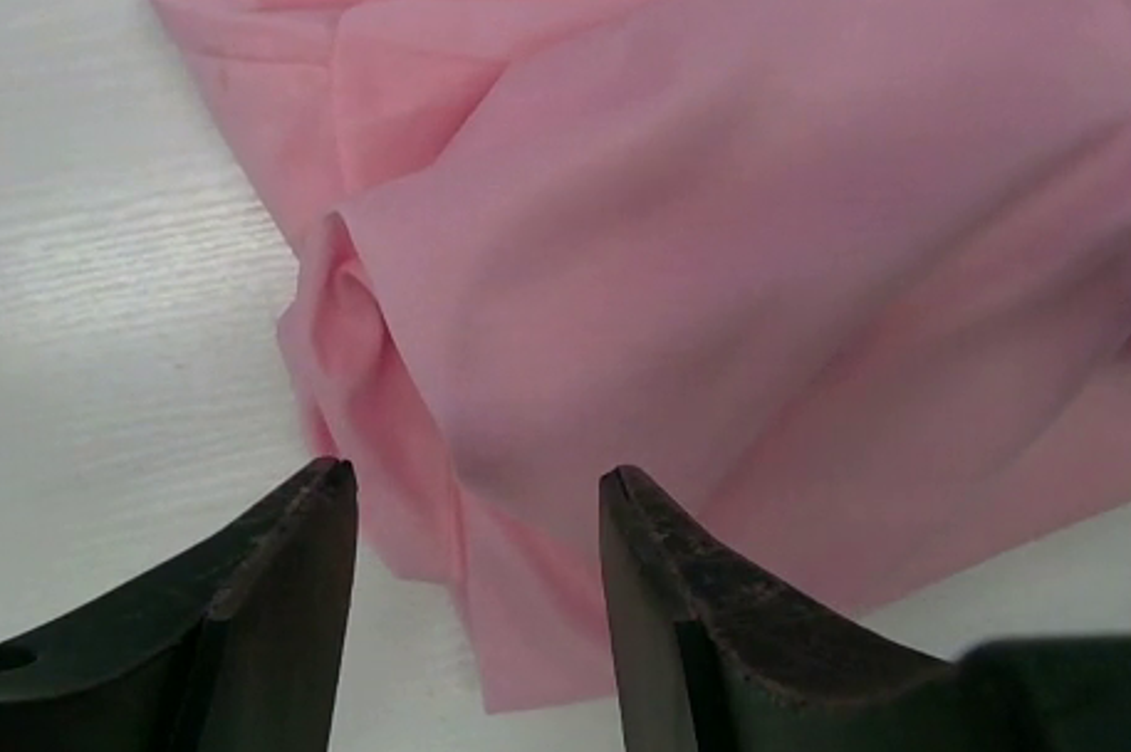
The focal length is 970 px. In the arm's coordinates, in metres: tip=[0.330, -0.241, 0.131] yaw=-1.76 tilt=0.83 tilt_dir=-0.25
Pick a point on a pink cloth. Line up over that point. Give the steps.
Pink cloth: at (748, 134)
Going straight down, the gripper lands at: (473, 447)
Offset right in the picture ≈ 0.056 m
Offset up in the picture ≈ 0.062 m
Picture right, in the arm's axes = (cos(yaw), sin(yaw)) = (cos(-1.76), sin(-1.76)) = (-0.188, -0.982)
Picture up, in the arm's axes = (-sin(yaw), cos(yaw)) = (0.982, -0.188)
Move = offset right × picture right + offset up × picture up = 0.056 × (-0.188, -0.982) + 0.062 × (0.982, -0.188) = (0.050, -0.067) m
Target = tip + move = (0.330, -0.241) + (0.050, -0.067) = (0.380, -0.308) m
Length of the move = √(0.050² + (-0.067)²) = 0.084 m
Lined up before moving (within 0.02 m)? 0.084 ≥ 0.02, so no
